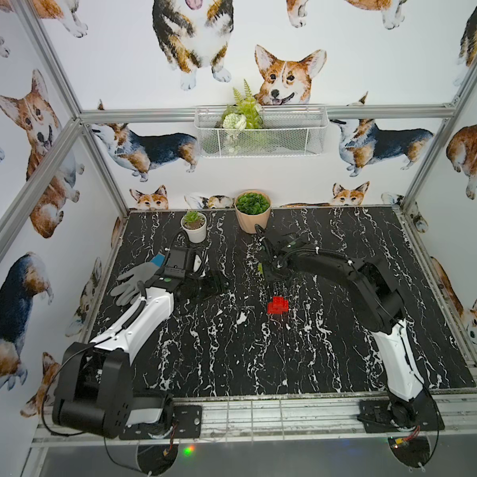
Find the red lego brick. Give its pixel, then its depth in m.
(279, 305), 0.912 m
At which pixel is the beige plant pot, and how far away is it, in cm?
(252, 207), 109.2 cm
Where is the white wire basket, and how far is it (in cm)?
(223, 131), 86.0 cm
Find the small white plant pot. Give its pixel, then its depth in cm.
(195, 222), 109.2 cm
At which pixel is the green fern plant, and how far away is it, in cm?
(245, 113), 84.2 cm
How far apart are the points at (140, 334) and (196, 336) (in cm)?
41.8
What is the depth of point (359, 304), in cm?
57.1
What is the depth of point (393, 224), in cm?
118.9
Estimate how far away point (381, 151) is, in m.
1.09
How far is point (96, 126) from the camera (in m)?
0.98
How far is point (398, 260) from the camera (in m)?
1.08
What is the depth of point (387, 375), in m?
0.67
